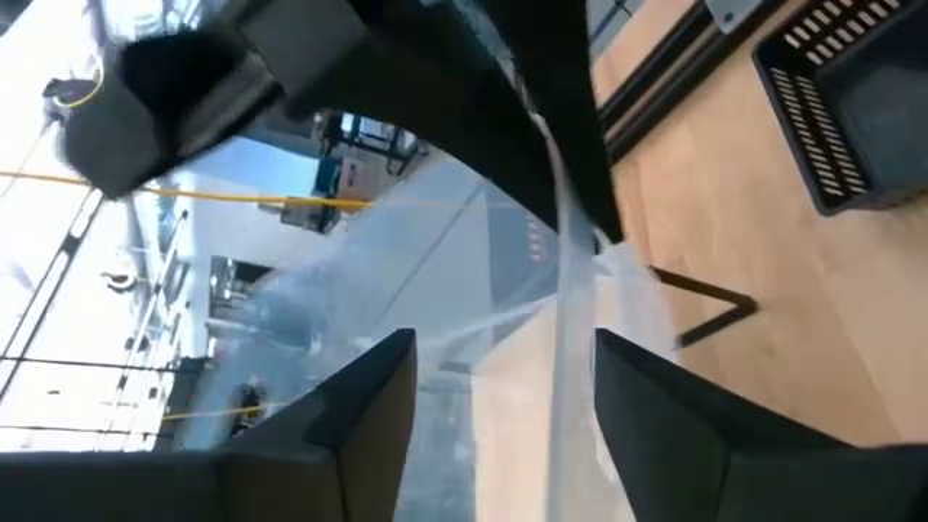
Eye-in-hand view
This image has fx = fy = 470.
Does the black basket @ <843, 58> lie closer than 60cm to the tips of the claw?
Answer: yes
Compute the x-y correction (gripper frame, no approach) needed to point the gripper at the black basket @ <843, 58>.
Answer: right 25.7cm / up 8.1cm
